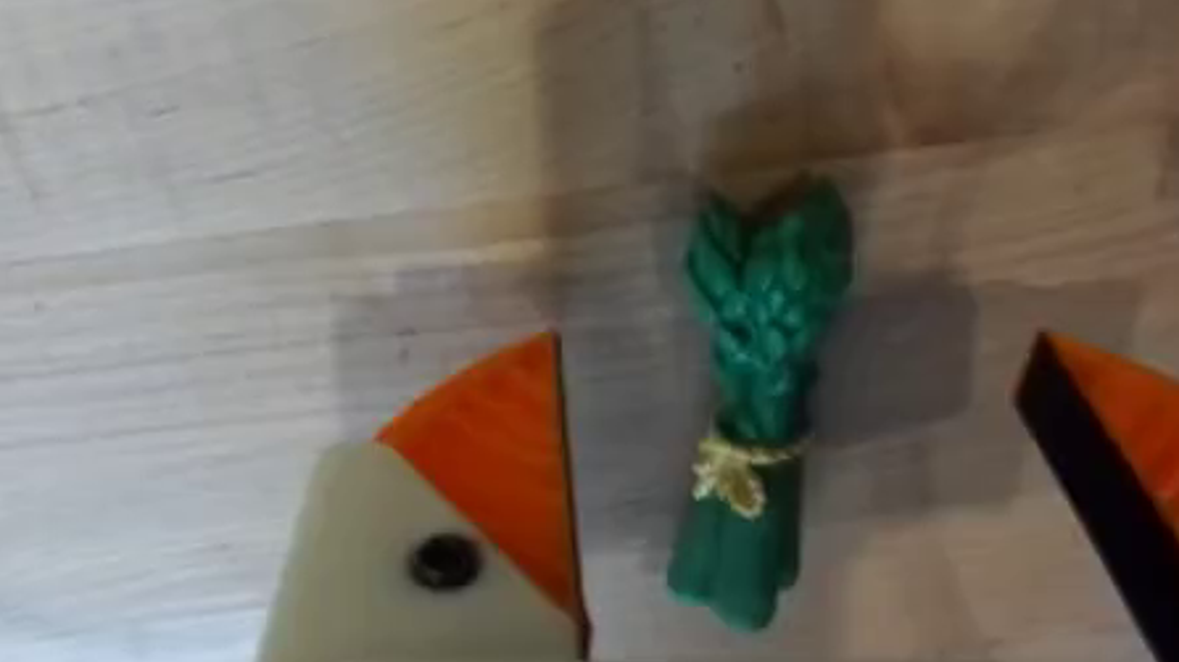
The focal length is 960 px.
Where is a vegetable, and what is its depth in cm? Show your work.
Location: (758, 433)
Edge pixels: (749, 629), (771, 197)
Size in the image = sqrt((771 - 749)^2 + (629 - 197)^2) = 433 px
Real size ≈ 9.6 cm
Distance = focal length * real size / size in the image = 960 * 9.6 / 433 = 21.3 cm
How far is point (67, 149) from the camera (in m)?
0.184
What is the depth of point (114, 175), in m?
0.187
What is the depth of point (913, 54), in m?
0.194
